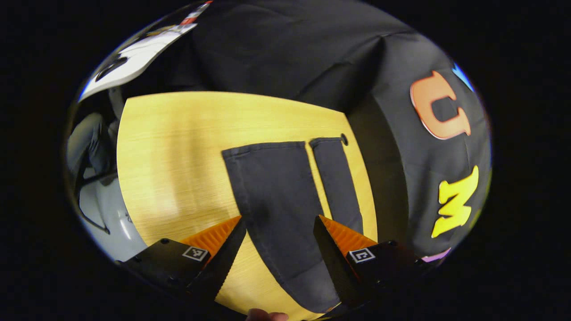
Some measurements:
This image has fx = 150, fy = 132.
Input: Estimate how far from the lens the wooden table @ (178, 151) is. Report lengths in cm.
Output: around 17.5 cm
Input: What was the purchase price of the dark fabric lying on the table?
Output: Cannot be determined from the photo.
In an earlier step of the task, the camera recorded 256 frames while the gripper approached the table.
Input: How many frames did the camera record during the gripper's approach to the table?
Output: The camera recorded 256 frames during the approach.
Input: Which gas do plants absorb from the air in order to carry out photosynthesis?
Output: Plants absorb carbon dioxide from the air for photosynthesis.
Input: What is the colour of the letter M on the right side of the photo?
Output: Yellow
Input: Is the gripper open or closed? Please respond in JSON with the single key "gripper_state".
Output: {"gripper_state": "open"}
